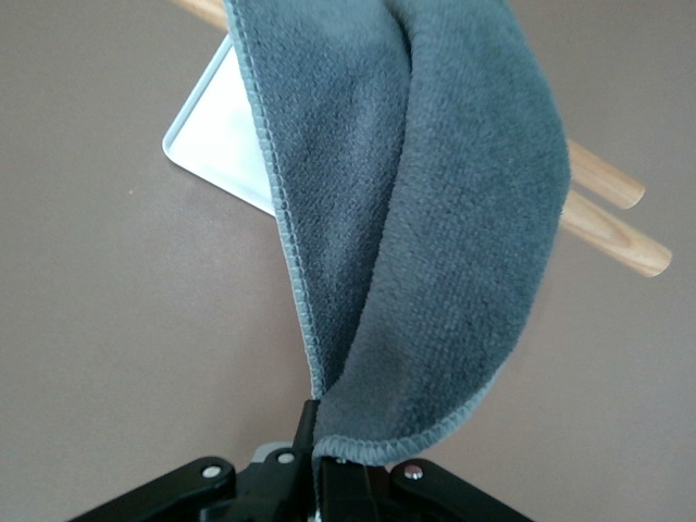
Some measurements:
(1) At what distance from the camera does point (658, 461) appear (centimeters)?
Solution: Looks like 30.6 cm.
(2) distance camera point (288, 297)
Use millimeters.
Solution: Maybe 266 mm.
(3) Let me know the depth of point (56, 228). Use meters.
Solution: 0.245 m from the camera.
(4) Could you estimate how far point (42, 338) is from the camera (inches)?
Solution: About 9.4 in from the camera.
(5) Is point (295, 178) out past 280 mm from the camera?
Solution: Nope
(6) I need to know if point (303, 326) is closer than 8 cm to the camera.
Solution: Nope
